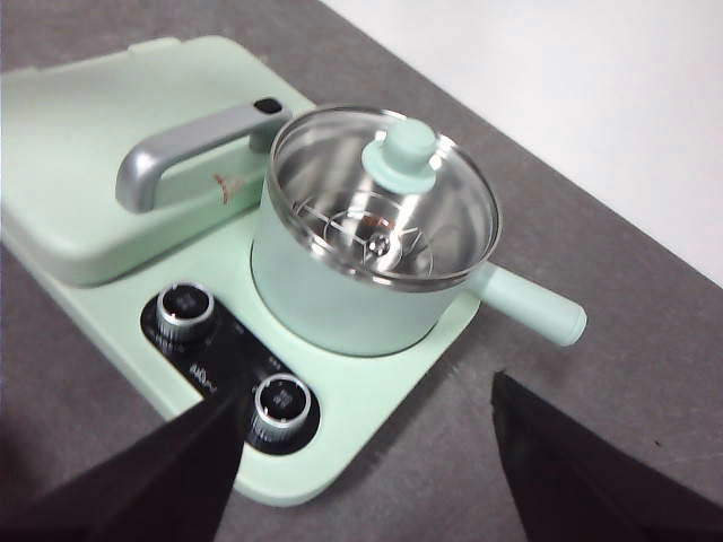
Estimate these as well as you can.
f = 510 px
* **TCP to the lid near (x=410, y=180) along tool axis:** 20.4 cm
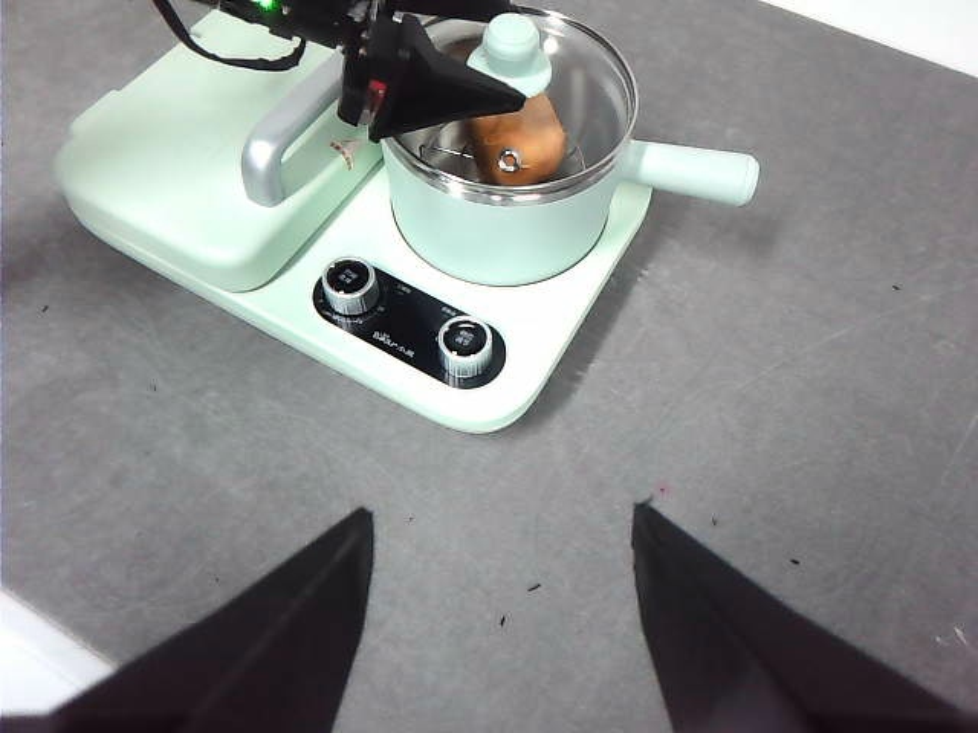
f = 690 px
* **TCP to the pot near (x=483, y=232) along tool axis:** 30.3 cm
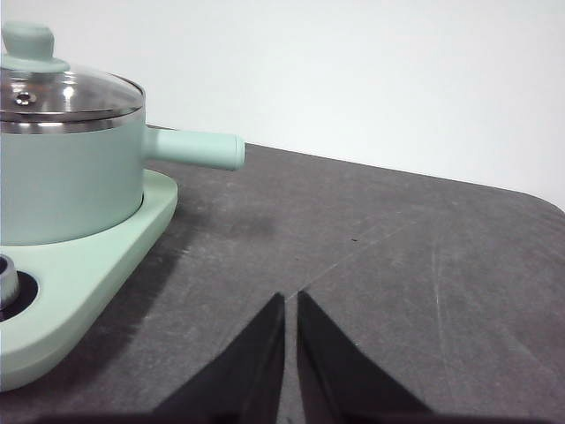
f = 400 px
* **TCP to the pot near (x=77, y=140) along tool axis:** 15.5 cm
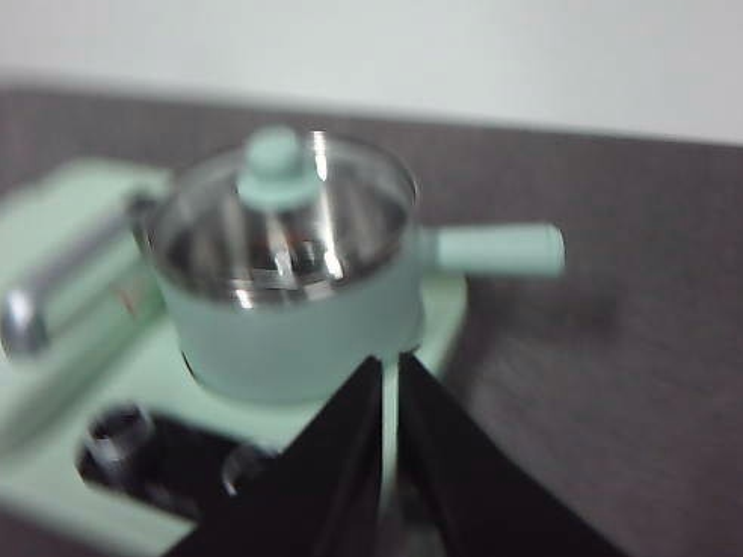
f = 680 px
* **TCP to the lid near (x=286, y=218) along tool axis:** 24.7 cm
